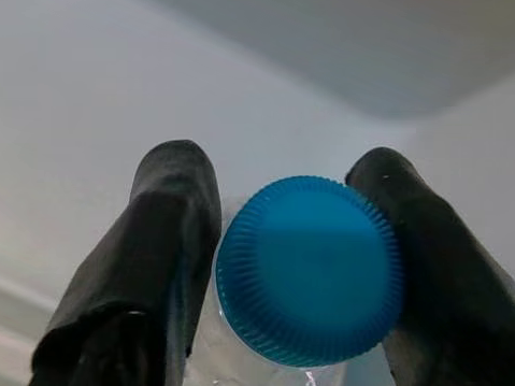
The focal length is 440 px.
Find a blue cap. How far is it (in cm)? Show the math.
Position in the image: (310, 282)
Edges: (292, 178), (323, 363)
Size in the image = √((323 - 292)² + (363 - 178)²) = 188 px
Real size ≈ 3.0 cm
Distance = focal length × real size / size in the image = 440 × 3.0 / 188 = 7.0 cm
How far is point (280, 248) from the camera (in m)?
0.069
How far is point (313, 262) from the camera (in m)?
0.068
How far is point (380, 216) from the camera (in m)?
0.077
